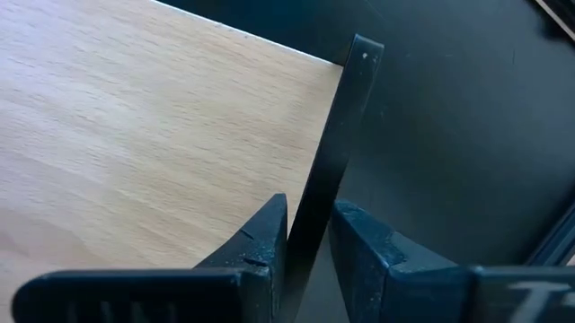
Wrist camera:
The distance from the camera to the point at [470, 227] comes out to 12 in.
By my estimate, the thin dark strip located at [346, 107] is 4 in from the camera.
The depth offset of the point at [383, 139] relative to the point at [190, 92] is 7 in.
